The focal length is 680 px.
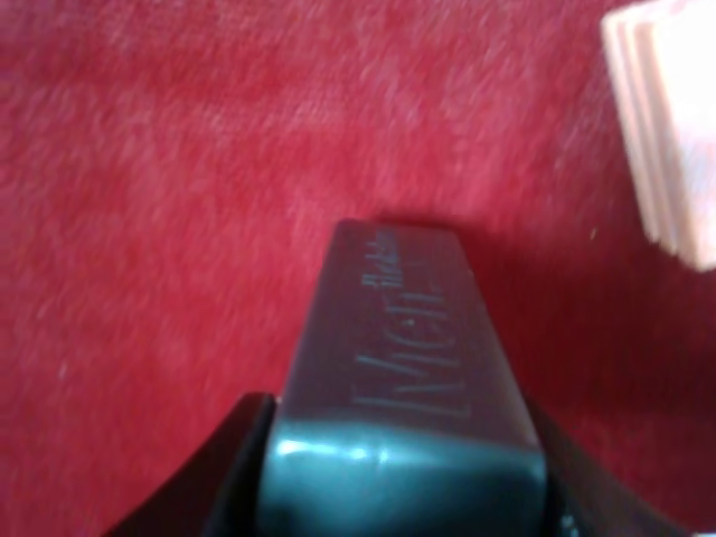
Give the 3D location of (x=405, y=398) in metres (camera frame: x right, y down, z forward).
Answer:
(0.005, 0.016, 0.088)

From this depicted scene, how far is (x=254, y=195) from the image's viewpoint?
0.641ft

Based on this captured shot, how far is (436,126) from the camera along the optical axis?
19.0 cm

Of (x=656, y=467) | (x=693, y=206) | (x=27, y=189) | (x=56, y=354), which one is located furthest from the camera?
(x=656, y=467)

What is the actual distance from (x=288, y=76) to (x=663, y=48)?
0.304 feet

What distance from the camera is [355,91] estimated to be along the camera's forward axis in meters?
0.185

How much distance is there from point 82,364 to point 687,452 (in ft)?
0.673

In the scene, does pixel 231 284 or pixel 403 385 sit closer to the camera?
pixel 403 385

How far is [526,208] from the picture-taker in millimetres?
200

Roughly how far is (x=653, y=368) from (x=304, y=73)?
5.73 inches

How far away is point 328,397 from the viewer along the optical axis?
3.37 inches

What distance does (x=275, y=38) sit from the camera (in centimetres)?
17.9

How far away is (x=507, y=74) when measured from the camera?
18.5 centimetres

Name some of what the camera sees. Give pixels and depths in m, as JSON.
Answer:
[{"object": "bottle", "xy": [408, 358], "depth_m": 0.099}]

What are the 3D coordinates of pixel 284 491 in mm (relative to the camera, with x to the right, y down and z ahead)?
(-9, 26, 81)

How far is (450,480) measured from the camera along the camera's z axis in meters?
0.081

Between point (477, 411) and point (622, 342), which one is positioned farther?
point (622, 342)

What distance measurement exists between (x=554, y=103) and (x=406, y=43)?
0.044 metres
